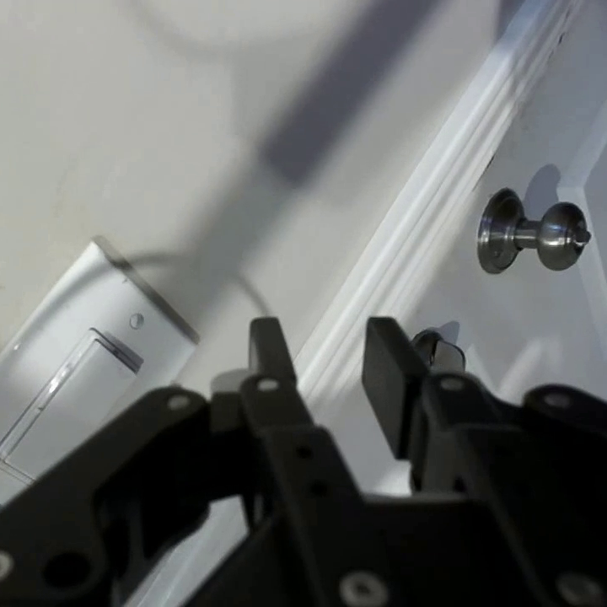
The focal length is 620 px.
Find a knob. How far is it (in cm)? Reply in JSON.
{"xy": [562, 236], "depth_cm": 48.0}
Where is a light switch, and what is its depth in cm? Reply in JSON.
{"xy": [68, 392], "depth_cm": 26.5}
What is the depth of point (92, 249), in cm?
26.2
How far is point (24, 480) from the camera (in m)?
0.261
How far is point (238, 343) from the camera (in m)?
0.331
